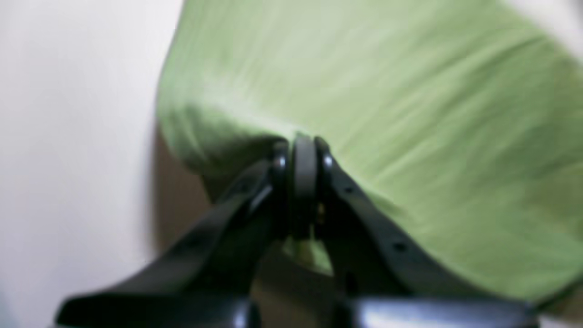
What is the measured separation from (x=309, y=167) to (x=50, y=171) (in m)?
0.235

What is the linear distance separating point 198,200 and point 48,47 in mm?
191

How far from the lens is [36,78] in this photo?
0.692ft

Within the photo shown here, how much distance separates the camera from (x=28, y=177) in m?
0.199

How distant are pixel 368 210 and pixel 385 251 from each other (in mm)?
17

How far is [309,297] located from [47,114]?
0.281 m

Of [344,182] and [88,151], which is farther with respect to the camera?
[88,151]

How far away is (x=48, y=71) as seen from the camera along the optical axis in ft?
0.702

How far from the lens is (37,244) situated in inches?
7.62

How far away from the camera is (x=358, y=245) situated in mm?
72

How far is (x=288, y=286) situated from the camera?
0.223 meters

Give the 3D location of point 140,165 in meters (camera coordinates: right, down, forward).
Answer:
(-0.140, -0.001, 0.221)

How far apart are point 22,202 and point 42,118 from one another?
71mm

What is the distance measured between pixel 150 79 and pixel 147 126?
46 millimetres

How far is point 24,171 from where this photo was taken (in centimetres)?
19.9

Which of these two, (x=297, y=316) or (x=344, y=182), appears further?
(x=297, y=316)

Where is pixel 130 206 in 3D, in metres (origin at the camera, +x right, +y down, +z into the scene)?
(-0.145, 0.034, 0.214)

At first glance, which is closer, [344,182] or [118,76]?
[344,182]

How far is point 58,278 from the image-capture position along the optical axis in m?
0.193

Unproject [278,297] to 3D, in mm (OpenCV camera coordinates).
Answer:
(-16, 117, 221)

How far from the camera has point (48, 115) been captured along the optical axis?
20.9cm
